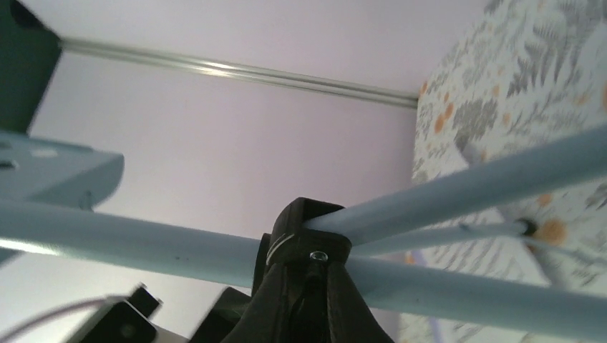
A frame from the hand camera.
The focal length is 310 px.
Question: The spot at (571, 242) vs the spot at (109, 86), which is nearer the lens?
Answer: spot at (571, 242)

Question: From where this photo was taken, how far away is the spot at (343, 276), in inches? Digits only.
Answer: 3

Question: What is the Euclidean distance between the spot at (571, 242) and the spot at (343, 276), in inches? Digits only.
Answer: 12

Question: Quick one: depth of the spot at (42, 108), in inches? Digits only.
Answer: 30

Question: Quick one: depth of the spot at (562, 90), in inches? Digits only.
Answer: 13

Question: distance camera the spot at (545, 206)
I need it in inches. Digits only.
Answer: 13

